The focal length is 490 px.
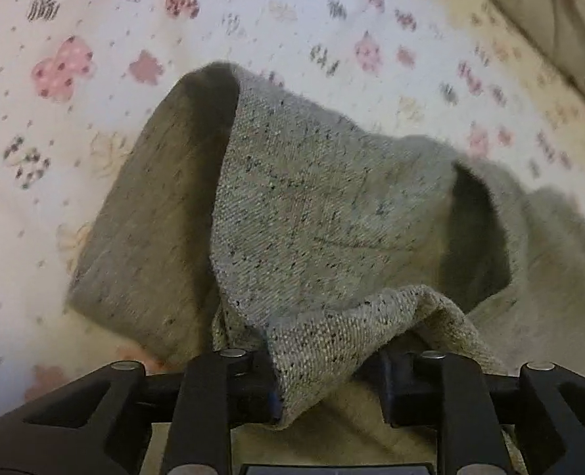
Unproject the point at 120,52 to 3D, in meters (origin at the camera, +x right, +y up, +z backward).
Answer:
(-0.082, 0.086, -0.207)

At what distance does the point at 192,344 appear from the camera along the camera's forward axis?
16.2cm

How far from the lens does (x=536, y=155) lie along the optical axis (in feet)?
1.284

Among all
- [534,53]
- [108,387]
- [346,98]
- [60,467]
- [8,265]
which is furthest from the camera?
[534,53]

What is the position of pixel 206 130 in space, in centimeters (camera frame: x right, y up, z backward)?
(-3.2, 3.9, -17.5)

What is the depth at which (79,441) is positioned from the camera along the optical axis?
2.67 inches

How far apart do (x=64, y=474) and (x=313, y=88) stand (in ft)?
0.800

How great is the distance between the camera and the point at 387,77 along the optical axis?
31.2cm

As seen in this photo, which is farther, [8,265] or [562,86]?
[562,86]

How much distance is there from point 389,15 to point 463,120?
0.102 meters

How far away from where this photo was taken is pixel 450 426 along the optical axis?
0.072m

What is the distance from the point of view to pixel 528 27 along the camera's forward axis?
0.492 metres

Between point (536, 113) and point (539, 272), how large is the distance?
0.226m

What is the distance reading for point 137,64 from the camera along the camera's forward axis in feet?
0.689

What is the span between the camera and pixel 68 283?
159mm

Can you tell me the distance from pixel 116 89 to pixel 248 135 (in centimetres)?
7.8

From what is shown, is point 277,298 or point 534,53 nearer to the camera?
point 277,298

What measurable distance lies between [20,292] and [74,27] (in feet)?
0.418

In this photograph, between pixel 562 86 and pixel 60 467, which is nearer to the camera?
pixel 60 467

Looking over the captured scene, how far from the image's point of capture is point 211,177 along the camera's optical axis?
6.86 inches

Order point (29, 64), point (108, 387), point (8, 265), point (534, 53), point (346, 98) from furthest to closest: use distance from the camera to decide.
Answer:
point (534, 53)
point (346, 98)
point (29, 64)
point (8, 265)
point (108, 387)

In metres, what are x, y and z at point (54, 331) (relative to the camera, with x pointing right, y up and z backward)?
(-0.082, -0.032, -0.151)

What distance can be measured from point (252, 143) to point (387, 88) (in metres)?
0.174
